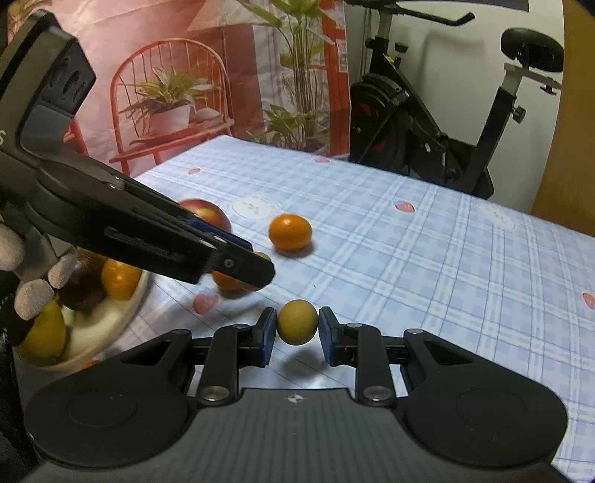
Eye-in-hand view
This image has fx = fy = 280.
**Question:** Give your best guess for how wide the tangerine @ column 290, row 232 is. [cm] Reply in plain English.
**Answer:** The true width of the tangerine @ column 290, row 232 is 4.1 centimetres.

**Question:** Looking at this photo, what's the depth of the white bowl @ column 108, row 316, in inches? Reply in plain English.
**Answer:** The white bowl @ column 108, row 316 has a depth from the camera of 8.3 inches.

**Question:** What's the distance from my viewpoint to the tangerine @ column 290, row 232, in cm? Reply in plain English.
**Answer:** The depth of the tangerine @ column 290, row 232 is 25.3 centimetres.

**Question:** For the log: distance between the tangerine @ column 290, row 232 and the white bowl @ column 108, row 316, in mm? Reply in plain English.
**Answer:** The white bowl @ column 108, row 316 lies at a distance from the tangerine @ column 290, row 232 of about 192 millimetres.

